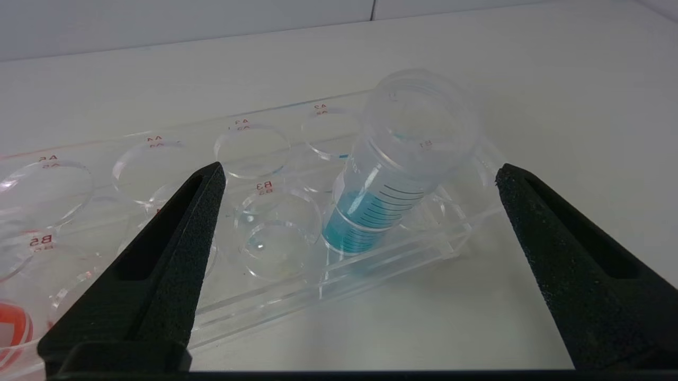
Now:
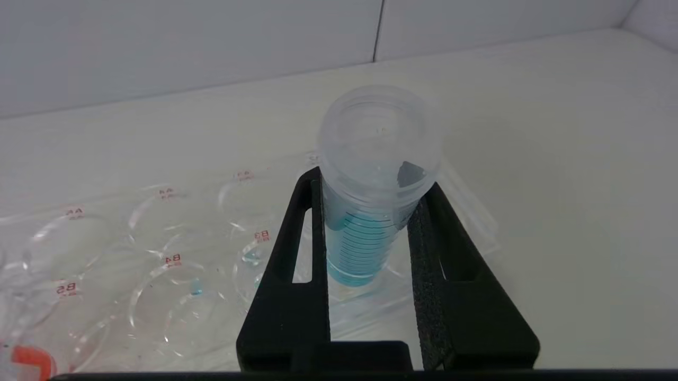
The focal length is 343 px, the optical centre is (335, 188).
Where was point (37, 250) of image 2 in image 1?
[5, 200]
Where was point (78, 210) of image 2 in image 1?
[53, 157]
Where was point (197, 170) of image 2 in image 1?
[188, 118]
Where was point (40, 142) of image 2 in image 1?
[5, 83]
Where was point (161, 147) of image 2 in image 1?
[148, 94]
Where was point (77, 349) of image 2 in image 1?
[55, 304]
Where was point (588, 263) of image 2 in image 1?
hidden
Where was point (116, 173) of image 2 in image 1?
[96, 119]
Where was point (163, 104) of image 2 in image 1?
[149, 49]
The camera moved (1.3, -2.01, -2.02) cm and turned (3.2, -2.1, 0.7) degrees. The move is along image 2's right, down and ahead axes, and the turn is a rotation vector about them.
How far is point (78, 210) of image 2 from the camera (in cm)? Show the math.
Match in image 1: (53, 157)
Lens distortion: small
Corrected for the turn = (53, 157) rotated by (-3.2, 2.1, -0.7) degrees = (74, 180)
Parallax in y = 180 - 210 = -30 px
Pixels from centre = 180 - 188 = -8 px
Depth = (focal length * move down - pixels from centre * move ahead) / parallax = (343 * (-2.01) - (-8) * (-2.02)) / (-30) = (-689.43 - 16.16) / (-30) = -705.59 / (-30) = 23.5 cm
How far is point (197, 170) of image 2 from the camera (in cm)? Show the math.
Match in image 1: (188, 118)
Lens distortion: small
Corrected for the turn = (188, 118) rotated by (-3.2, 2.1, -0.7) degrees = (203, 140)
Parallax in y = 140 - 170 = -30 px
Pixels from centre = 140 - 188 = -48 px
Depth = (focal length * move down - pixels from centre * move ahead) / parallax = (343 * (-2.01) - (-48) * (-2.02)) / (-30) = (-689.43 - 96.96) / (-30) = -786.39 / (-30) = 26.2 cm
